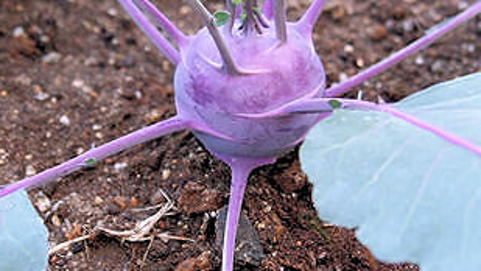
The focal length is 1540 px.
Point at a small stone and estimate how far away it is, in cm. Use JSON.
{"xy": [243, 239], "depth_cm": 67.7}
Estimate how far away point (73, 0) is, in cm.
83.9
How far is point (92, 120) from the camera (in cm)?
75.3
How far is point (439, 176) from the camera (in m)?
0.566
